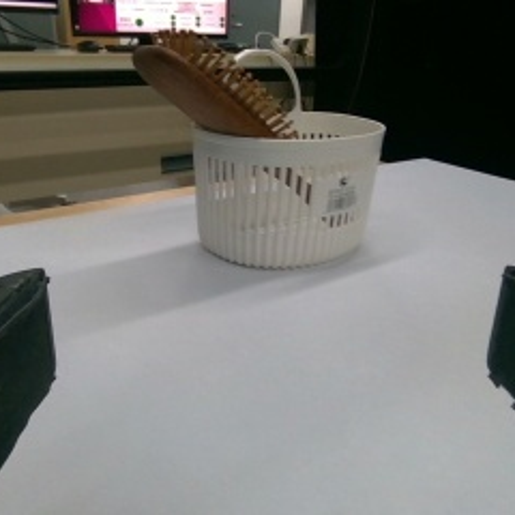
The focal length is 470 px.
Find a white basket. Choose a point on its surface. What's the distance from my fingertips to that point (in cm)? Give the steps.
Where the fingertips would meet: at (259, 288), depth ≈ 11.4 cm
White basket: at (284, 187), depth ≈ 33.1 cm
Forward = object depth - fingertip depth = 33.1 - 11.4 = 21.7 cm
Right of the fingertips ≈ 3.6 cm
Down from the fingertips ≈ -5.7 cm
Distance = √(forward² + right² + down²) = √(21.7² + 3.6² + (-5.7)²) = 22.7 cm
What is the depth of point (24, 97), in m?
1.329
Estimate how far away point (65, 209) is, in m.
0.545
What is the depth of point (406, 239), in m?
0.429
